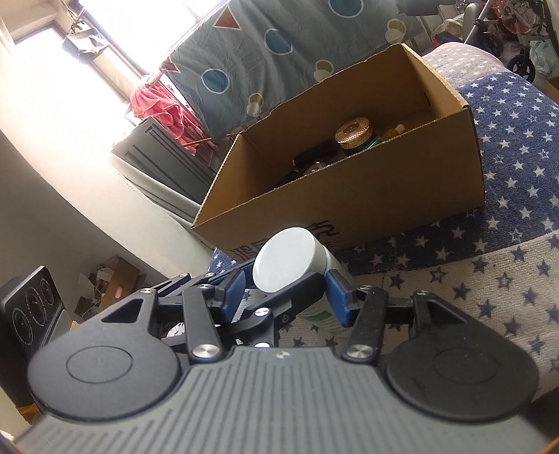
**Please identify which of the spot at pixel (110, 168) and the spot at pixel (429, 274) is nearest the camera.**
the spot at pixel (429, 274)

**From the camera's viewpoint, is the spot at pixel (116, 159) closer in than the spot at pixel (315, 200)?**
no

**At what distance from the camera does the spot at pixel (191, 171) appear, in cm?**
164.3 centimetres

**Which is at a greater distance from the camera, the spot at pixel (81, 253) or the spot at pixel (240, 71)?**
the spot at pixel (240, 71)

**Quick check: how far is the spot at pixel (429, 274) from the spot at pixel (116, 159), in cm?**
141.0 centimetres

